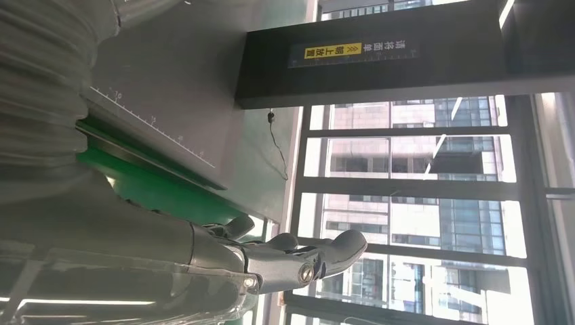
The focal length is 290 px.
> How far are pixel x=465, y=57 and pixel x=527, y=163 from each other, in inches? Tell me briefly.
Between pixel x=465, y=57 and pixel x=527, y=163, the distance is 118.9 inches.
> How far into the scene is pixel x=465, y=57, counting from the camera, in inches? Tell me briefly.
Pixel x=465, y=57 appears at a camera distance of 15.4 inches.
> I'm trying to tell which is farther from the camera, pixel x=439, y=182 or pixel x=180, y=30. Tell me briefly.
From the camera's viewpoint, the farther of pixel x=439, y=182 and pixel x=180, y=30 is pixel x=439, y=182.
> Which is at a greater distance from the camera, pixel x=361, y=26 or pixel x=527, y=163? Tell me briefly.
Out of pixel x=361, y=26 and pixel x=527, y=163, the one further from the camera is pixel x=527, y=163.
> Depth to pixel x=218, y=84, please. Report lengths in inches. Tell me briefly.
The z-distance from the camera to pixel x=218, y=84 is 17.6 inches.
> Pixel x=546, y=188 is how far from the camera, in inches? Tell me briefly.
Looking through the camera, pixel x=546, y=188 is about 97.9 inches away.
